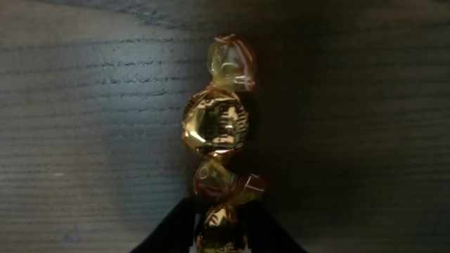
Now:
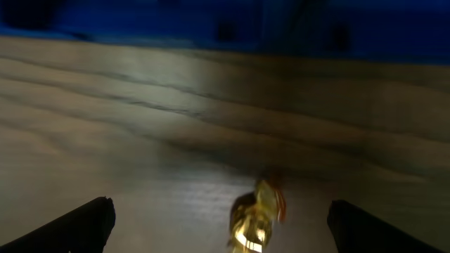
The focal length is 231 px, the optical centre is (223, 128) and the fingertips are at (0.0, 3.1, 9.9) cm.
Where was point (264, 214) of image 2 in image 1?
[225, 91]
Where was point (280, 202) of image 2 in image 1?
[245, 58]
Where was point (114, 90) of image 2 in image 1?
out of view
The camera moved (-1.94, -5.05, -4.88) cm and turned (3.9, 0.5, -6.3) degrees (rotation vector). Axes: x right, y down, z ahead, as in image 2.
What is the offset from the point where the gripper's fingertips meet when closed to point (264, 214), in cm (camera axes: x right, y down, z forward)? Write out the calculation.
In image 1: (225, 91)
Lens distortion: small
Corrected for the turn = (225, 91) rotated by (-3.9, -0.5, 6.3) degrees = (226, 107)
Parallax in y = 107 - 214 = -107 px
Pixels from centre = 107 - 128 = -21 px
Depth = (focal length · move down - pixels from centre · move ahead) / parallax = (231 · (-5.05) - (-21) · (-4.88)) / (-107) = (-1166.55 - 102.48) / (-107) = -1269.03 / (-107) = 11.9 cm
Right of the camera = (x - centre x) · depth / focal length = (264 - 223) · 11.9 / 231 = 2.1 cm
Down from the camera = (y - centre y) · depth / focal length = (214 - 128) · 11.9 / 231 = 4.4 cm
Offset = (right, down, depth) - fingertips = (2.1, 4.4, 11.9) - (0.0, 3.1, 9.9) = (2.1, 1.3, 2.0) cm
Between the fingers? no
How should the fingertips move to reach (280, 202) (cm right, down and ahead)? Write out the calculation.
In image 1: (245, 58)
Lens distortion: small
Corrected for the turn = (245, 58) rotated by (-3.9, -0.5, 6.3) degrees = (249, 78)
Parallax in y = 78 - 202 = -124 px
Pixels from centre = 78 - 128 = -50 px
Depth = (focal length · move down - pixels from centre · move ahead) / parallax = (231 · (-5.05) - (-50) · (-4.88)) / (-124) = (-1166.55 - 244) / (-124) = -1410.55 / (-124) = 11.4 cm
Right of the camera = (x - centre x) · depth / focal length = (280 - 223) · 11.4 / 231 = 2.8 cm
Down from the camera = (y - centre y) · depth / focal length = (202 - 128) · 11.4 / 231 = 3.7 cm
Offset = (right, down, depth) - fingertips = (2.8, 3.7, 11.4) - (0.0, 3.1, 9.9) = (2.8, 0.6, 1.5) cm
Between the fingers? maybe
